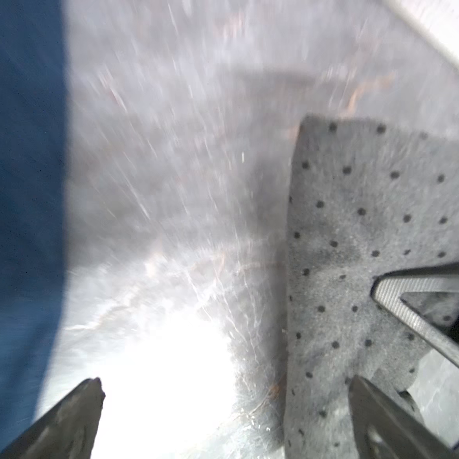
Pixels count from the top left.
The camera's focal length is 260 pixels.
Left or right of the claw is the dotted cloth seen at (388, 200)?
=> Right.
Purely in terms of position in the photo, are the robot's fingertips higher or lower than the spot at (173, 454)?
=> In the photo, the robot's fingertips appear higher than the spot at (173, 454).
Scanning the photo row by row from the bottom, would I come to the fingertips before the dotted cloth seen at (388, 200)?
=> Yes.
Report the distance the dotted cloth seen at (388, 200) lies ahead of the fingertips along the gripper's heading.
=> 0.070 metres along the approach axis.
